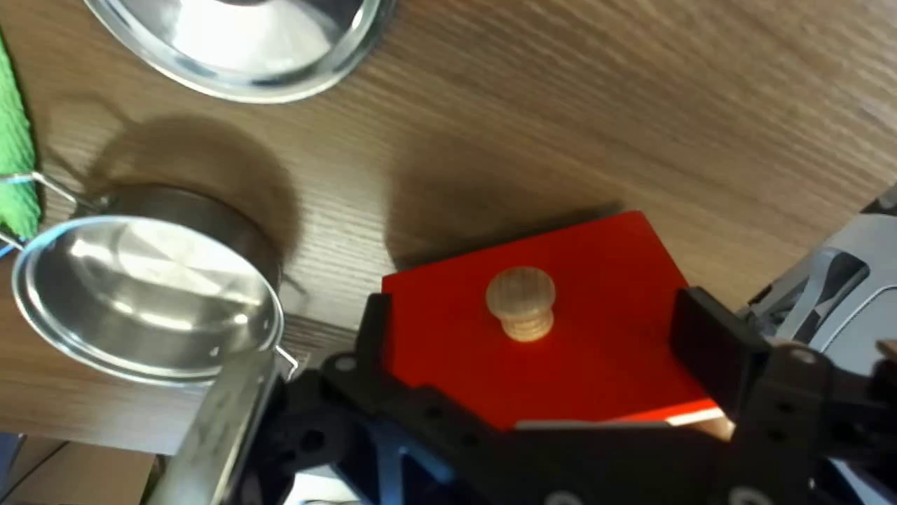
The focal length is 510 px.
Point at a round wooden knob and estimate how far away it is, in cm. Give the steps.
Position in the image: (520, 299)
Edge pixels: (521, 266), (521, 341)
Span in pixels = 341 - 266 = 75 px
Physical span ≈ 2.8 cm
Distance = focal length × physical span / span in pixels = 510 × 2.8 / 75 = 19.0 cm
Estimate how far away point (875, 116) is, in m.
0.201
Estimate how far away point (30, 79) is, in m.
0.173
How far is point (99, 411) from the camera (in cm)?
30.7
